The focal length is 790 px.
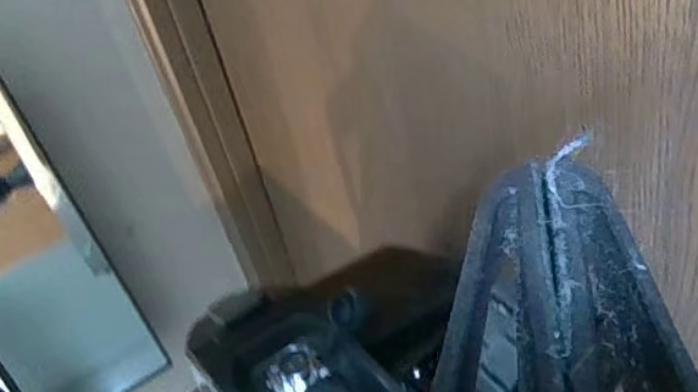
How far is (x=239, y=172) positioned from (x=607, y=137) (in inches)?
27.83

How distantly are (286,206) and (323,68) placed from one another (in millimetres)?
382

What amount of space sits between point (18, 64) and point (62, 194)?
14.5cm

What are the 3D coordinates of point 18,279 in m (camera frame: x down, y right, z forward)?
(0.091, -0.350, 0.914)

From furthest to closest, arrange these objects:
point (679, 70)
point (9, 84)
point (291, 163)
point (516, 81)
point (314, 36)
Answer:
point (291, 163), point (9, 84), point (314, 36), point (516, 81), point (679, 70)

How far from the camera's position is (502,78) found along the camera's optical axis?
0.501 meters

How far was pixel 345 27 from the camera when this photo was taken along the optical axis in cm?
65.8

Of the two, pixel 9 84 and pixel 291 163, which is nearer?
pixel 9 84

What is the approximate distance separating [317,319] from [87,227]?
54.9 cm

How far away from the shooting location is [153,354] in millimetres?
1083

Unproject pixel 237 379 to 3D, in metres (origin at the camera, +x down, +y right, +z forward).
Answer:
(0.105, -0.062, 0.462)

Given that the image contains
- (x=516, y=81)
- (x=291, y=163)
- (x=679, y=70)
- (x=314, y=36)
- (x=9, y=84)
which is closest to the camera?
(x=679, y=70)

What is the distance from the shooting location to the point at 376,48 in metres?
0.632

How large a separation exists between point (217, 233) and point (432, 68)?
24.74 inches

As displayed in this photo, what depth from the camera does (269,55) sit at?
84.0cm

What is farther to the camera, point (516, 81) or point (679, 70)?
point (516, 81)

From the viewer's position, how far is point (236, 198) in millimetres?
1105

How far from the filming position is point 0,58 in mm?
863

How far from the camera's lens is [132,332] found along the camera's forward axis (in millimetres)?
1048

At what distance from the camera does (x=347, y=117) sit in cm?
75.0

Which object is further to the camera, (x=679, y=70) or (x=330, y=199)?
(x=330, y=199)

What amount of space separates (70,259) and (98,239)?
0.119ft

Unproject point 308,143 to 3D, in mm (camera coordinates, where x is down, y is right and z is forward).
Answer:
(-56, -41, 879)
